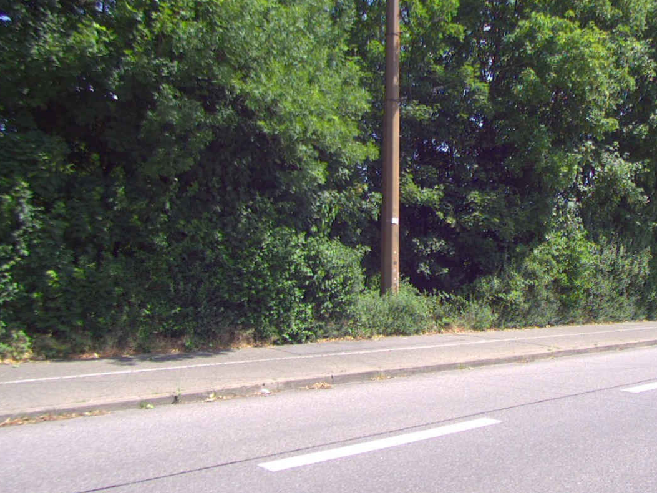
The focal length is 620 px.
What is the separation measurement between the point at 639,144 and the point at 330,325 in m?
18.0

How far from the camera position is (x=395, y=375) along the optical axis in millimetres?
10350

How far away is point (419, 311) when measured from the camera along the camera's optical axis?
52.1 ft

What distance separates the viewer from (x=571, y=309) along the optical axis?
19.6 m

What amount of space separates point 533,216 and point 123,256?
12767mm

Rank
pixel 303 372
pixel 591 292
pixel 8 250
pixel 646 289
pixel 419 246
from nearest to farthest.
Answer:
pixel 303 372 < pixel 8 250 < pixel 419 246 < pixel 591 292 < pixel 646 289

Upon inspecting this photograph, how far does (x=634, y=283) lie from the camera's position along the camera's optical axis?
2244 centimetres

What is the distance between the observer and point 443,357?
11585 mm

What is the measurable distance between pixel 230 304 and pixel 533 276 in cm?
1014

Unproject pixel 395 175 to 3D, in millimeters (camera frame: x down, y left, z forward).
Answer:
(-2005, -1990, 18237)

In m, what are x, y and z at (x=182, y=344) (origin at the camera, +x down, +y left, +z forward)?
(1.82, 2.78, 12.02)

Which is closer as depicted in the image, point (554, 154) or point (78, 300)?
point (78, 300)

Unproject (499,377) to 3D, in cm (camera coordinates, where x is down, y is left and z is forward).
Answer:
(209, -285, 1004)

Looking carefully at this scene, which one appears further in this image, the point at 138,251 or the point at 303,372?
the point at 138,251

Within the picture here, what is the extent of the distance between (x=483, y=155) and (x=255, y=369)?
14.1 meters

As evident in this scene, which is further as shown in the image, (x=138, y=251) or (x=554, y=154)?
(x=554, y=154)

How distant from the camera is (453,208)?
69.5ft

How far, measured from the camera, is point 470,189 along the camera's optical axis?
19.4m

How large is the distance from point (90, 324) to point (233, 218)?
3.29m

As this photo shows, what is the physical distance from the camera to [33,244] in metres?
10.7

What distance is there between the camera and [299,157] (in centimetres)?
1236

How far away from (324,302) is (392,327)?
7.24 feet

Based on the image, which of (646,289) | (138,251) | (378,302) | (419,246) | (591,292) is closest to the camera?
(138,251)
